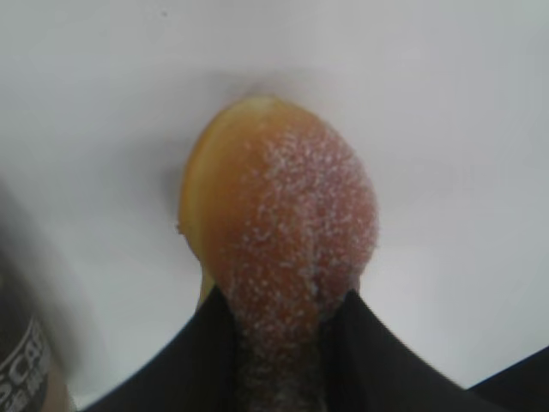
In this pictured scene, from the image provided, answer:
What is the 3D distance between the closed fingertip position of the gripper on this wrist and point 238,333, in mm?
34

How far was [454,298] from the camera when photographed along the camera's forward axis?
0.638 ft

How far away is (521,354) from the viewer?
0.217 meters

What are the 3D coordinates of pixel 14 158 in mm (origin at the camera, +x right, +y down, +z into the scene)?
(-90, -12, 147)

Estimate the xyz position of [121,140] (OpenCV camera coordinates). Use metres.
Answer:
(-0.053, -0.018, 0.146)

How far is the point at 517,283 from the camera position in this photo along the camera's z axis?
0.192 m

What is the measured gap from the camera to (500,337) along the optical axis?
21.0cm

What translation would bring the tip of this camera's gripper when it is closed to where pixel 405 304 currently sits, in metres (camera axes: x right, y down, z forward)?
(0.057, 0.020, 0.074)

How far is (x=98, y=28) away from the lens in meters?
0.128

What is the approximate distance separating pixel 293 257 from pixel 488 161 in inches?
4.33

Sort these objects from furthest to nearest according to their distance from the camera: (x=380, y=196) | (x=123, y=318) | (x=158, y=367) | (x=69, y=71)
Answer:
(x=123, y=318), (x=380, y=196), (x=69, y=71), (x=158, y=367)

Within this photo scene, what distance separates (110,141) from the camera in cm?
14.6

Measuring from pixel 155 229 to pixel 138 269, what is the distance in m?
0.022

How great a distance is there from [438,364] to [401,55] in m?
0.160

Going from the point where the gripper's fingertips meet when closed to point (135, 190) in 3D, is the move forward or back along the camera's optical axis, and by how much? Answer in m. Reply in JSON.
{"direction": "forward", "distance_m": 0.035}

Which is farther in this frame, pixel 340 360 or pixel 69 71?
pixel 69 71

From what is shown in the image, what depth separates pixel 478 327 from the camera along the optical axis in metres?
0.205

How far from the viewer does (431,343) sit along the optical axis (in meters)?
0.209

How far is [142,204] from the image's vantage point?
0.159 meters

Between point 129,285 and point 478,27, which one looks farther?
point 129,285

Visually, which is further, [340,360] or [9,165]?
[9,165]

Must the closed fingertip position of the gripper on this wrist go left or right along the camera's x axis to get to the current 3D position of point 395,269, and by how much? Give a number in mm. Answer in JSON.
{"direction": "right", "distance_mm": 50}

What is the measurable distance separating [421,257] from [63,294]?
5.98 inches

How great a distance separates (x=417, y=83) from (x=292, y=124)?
0.213 feet

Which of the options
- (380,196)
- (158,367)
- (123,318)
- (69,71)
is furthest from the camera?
(123,318)

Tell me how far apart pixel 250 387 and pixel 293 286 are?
2.3 cm

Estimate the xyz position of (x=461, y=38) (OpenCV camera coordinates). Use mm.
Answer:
(59, -49, 136)
